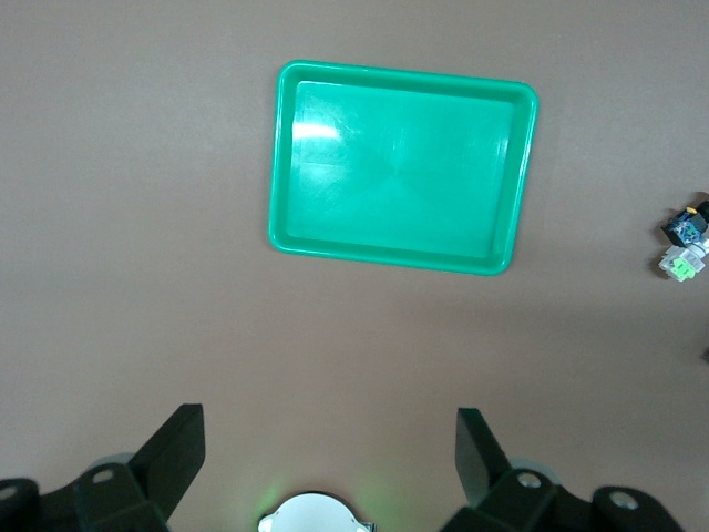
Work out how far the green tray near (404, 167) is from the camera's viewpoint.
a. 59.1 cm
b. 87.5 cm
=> a. 59.1 cm
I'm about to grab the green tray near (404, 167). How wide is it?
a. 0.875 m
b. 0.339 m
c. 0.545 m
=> b. 0.339 m
